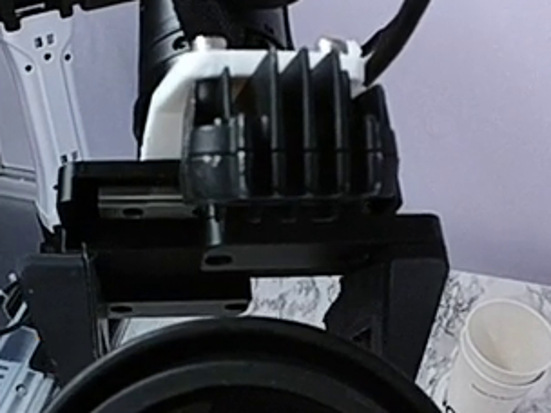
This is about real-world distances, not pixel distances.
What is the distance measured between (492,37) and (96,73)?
467mm

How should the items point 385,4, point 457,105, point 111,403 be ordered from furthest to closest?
point 457,105, point 385,4, point 111,403

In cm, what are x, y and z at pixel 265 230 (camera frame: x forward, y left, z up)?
(16.7, 0.3, -0.7)

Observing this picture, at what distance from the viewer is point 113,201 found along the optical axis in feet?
0.561

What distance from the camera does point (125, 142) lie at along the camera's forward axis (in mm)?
796

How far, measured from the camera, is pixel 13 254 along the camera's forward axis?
717mm

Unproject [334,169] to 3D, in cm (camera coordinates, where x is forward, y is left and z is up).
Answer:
(10.8, -1.0, 0.6)

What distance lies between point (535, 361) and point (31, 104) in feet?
1.572

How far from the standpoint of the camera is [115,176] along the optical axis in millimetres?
169

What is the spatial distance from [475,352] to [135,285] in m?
0.395

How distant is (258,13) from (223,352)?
133mm

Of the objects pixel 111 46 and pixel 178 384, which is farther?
pixel 111 46

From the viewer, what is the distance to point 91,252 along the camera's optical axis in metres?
0.169

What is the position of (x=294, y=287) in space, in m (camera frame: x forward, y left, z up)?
(0.717, -0.022, -0.093)

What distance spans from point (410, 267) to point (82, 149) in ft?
1.365

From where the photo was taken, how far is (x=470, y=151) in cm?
71.9

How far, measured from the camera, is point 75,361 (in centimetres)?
15.3

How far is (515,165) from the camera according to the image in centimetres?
71.8

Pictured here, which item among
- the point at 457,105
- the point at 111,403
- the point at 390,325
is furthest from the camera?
the point at 457,105

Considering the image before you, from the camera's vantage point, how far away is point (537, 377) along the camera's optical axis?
0.491 meters

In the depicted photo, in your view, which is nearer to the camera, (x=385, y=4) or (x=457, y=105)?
(x=385, y=4)

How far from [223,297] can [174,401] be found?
0.109 meters

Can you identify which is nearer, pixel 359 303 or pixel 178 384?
pixel 178 384
